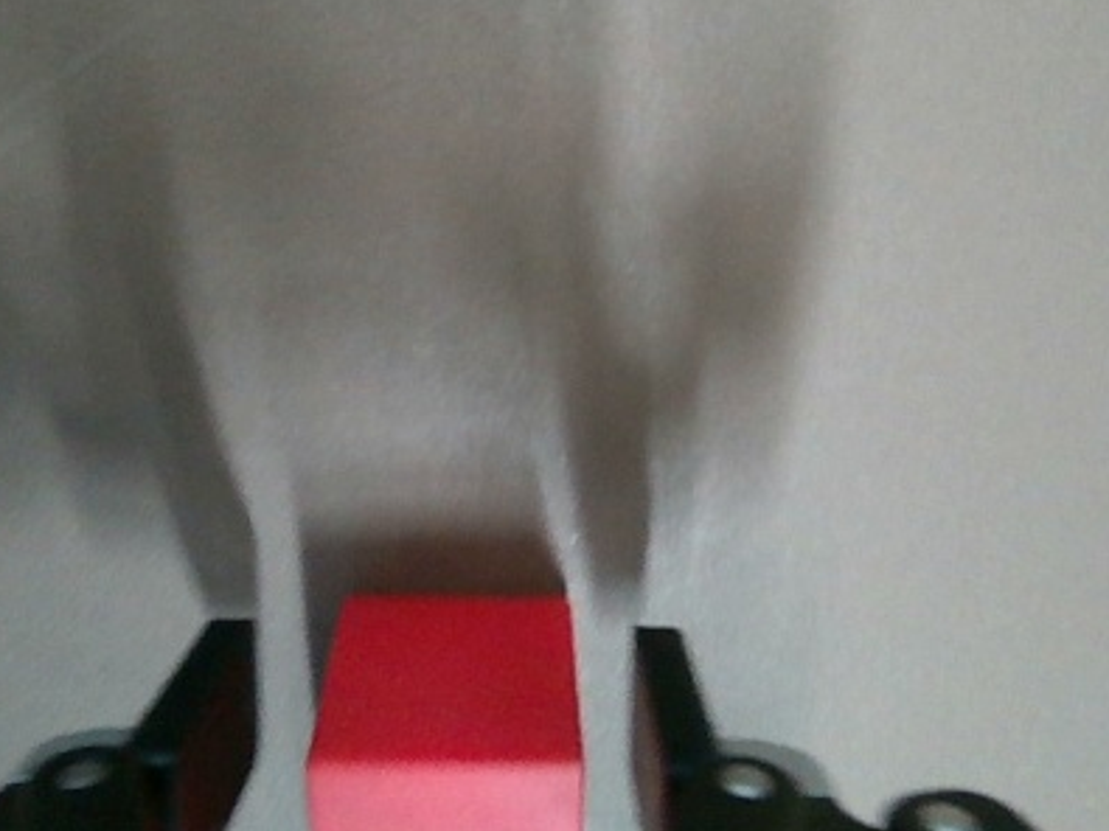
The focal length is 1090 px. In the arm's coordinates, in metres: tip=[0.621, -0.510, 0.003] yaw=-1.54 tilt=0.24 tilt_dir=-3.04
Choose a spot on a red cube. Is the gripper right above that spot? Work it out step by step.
Red cube: at (450, 795)
Spot straight below the gripper: (443, 726)
Offset right in the picture ≈ 0.004 m
Offset up in the picture ≈ 0.017 m (measured in the arm's xy plane; from this camera angle, the point appears below the landing spot)
Picture right, in the arm's axes = (cos(yaw), sin(yaw)) = (cos(-1.54), sin(-1.54)) = (0.031, -1.000)
Picture up, in the arm's axes = (-sin(yaw), cos(yaw)) = (1.000, 0.031)
Move = offset right × picture right + offset up × picture up = 0.004 × (0.031, -1.000) + 0.017 × (1.000, 0.031) = (0.017, -0.003) m
Target = tip + move = (0.621, -0.510) + (0.017, -0.003) = (0.638, -0.513) m
Length of the move = √(0.017² + (-0.003)²) = 0.017 m
Lined up (within 0.02 m)? 0.017 < 0.02, so yes
